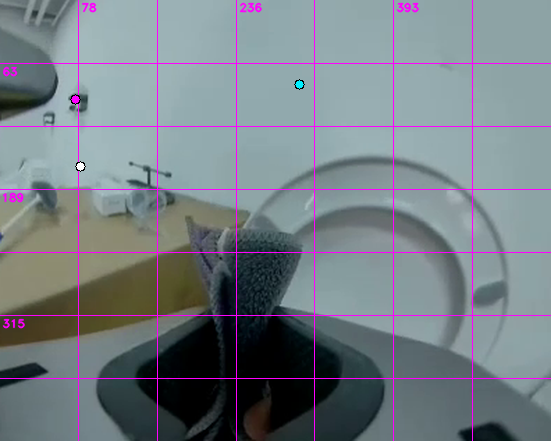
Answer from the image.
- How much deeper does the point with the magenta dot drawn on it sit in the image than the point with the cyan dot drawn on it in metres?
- 0.434 meters.
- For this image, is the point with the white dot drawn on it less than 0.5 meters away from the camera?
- Nope.
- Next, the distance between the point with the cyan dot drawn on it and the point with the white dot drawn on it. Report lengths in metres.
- 1.436 meters.
